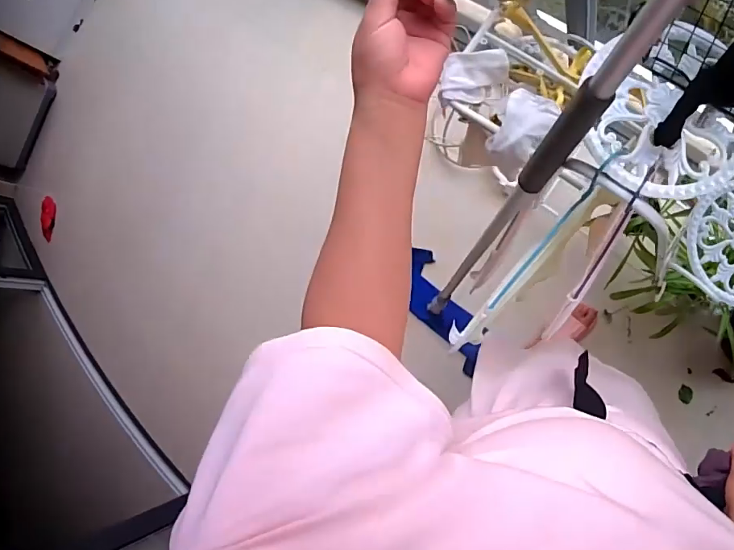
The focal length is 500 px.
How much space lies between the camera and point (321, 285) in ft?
1.28

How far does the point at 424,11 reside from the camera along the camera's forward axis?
34.6cm

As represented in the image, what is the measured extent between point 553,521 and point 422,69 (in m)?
0.31

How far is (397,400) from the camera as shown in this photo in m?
0.26

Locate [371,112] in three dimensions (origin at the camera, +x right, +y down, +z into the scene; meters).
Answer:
(0.000, -0.115, 0.344)

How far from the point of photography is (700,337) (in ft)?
3.40

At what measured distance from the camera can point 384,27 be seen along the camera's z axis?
320 millimetres

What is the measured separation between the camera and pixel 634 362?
45.59 inches

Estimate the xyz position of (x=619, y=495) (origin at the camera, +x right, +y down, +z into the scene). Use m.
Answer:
(0.132, 0.131, 0.234)

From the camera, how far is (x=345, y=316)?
388mm

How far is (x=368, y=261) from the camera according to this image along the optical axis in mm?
370

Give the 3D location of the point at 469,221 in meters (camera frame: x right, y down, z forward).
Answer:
(0.291, -0.153, 1.370)

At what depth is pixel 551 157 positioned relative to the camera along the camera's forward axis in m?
0.51

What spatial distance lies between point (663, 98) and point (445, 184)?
92.6 cm
